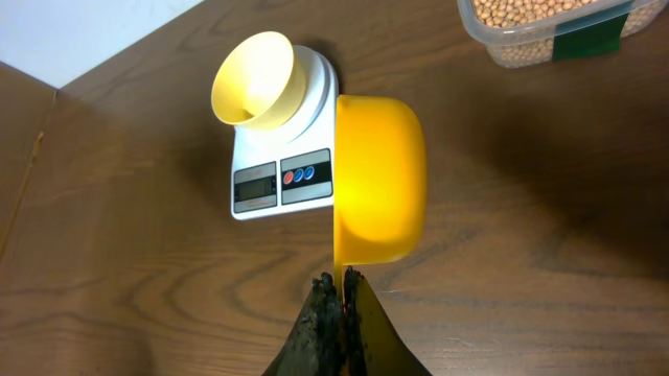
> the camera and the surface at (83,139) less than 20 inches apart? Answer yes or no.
No.
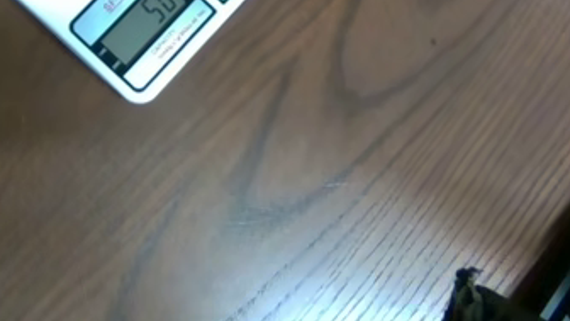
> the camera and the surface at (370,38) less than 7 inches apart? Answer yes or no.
No.
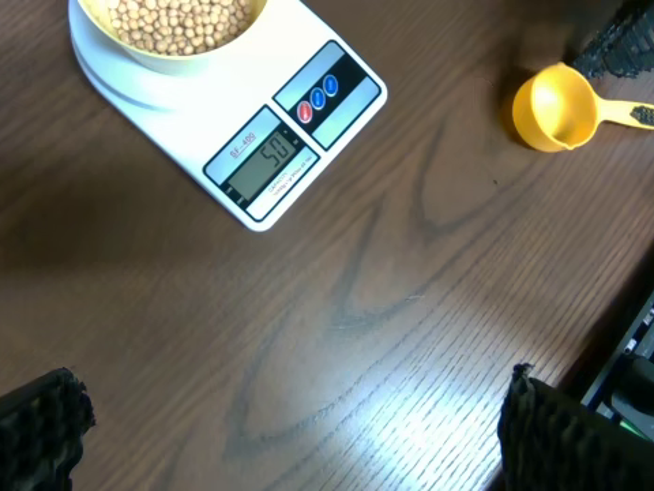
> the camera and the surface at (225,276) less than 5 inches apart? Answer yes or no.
No.
